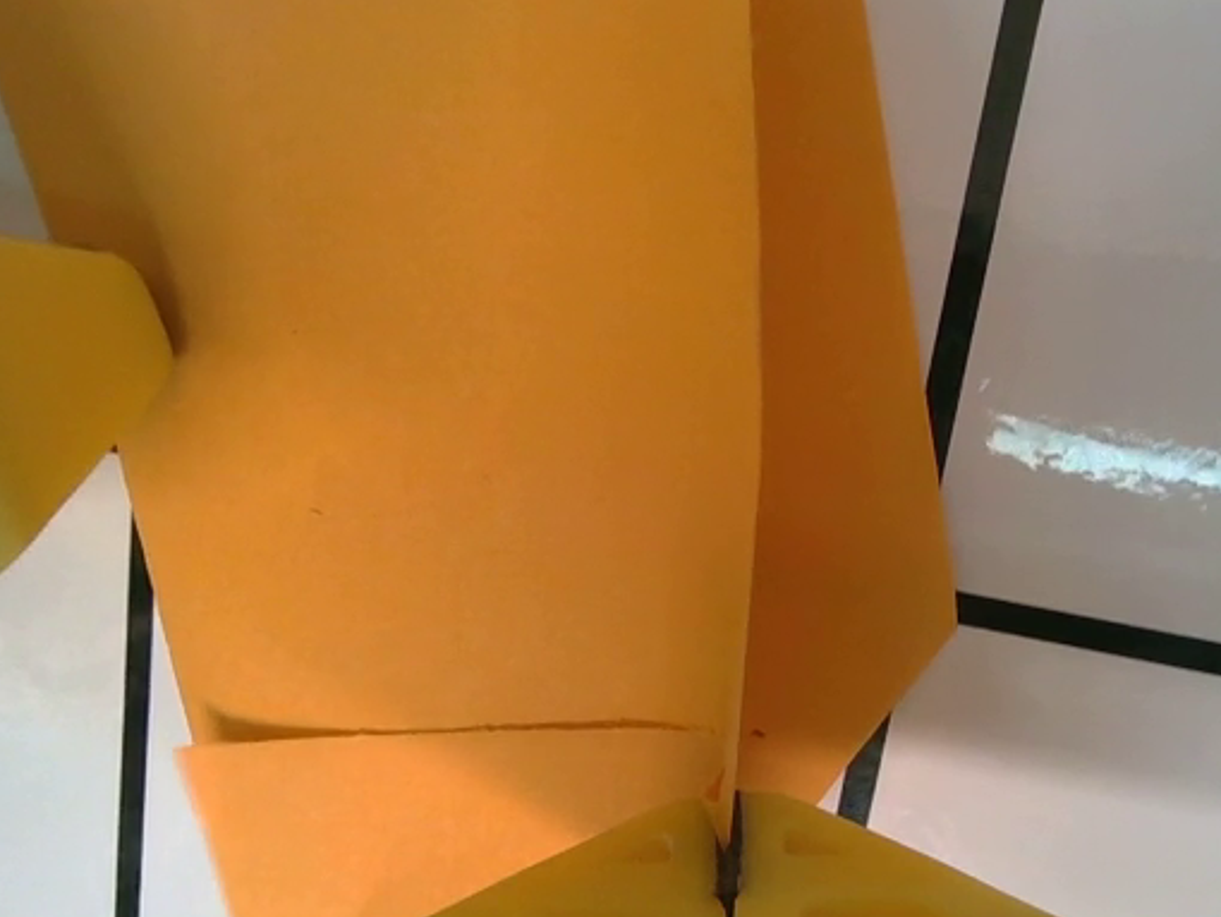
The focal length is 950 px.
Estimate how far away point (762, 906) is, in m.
0.069
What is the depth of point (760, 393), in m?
0.107
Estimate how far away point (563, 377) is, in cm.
10.9
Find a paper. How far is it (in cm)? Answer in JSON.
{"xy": [503, 211], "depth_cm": 10.6}
